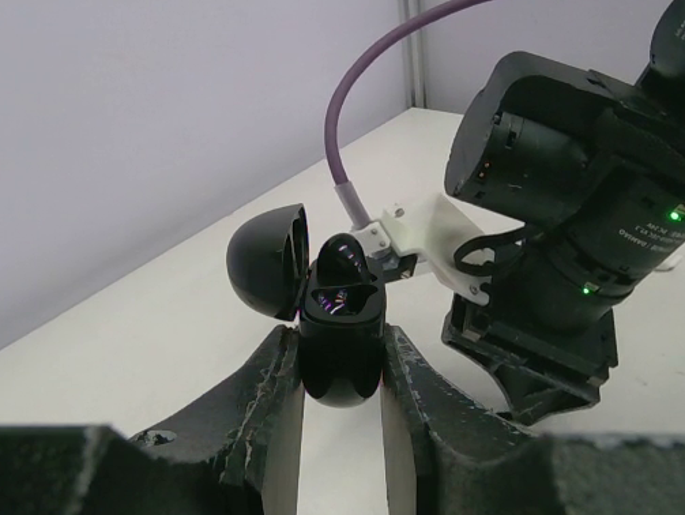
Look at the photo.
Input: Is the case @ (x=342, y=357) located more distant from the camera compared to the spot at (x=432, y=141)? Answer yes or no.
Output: No.
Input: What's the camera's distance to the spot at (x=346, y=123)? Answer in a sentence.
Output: The camera is separated from the spot at (x=346, y=123) by 86 cm.
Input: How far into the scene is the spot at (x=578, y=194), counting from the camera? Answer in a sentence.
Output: In this image, the depth of the spot at (x=578, y=194) is roughly 24 cm.
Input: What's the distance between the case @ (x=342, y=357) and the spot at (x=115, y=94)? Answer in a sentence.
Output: The case @ (x=342, y=357) and the spot at (x=115, y=94) sit about 56 cm from each other.
